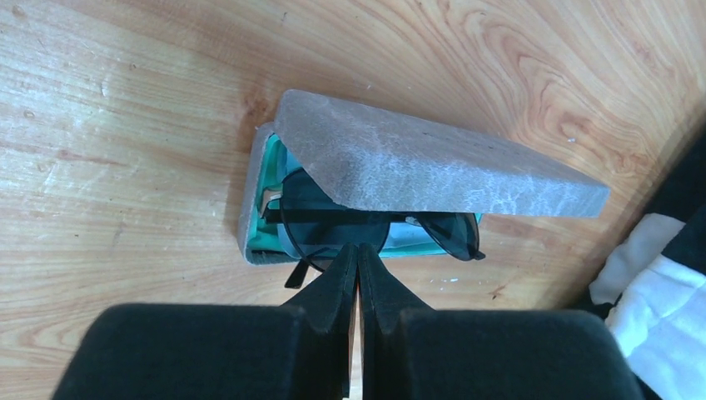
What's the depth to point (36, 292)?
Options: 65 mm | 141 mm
141 mm
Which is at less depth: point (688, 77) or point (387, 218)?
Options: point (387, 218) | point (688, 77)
point (387, 218)
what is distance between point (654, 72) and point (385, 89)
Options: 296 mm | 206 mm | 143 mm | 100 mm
296 mm
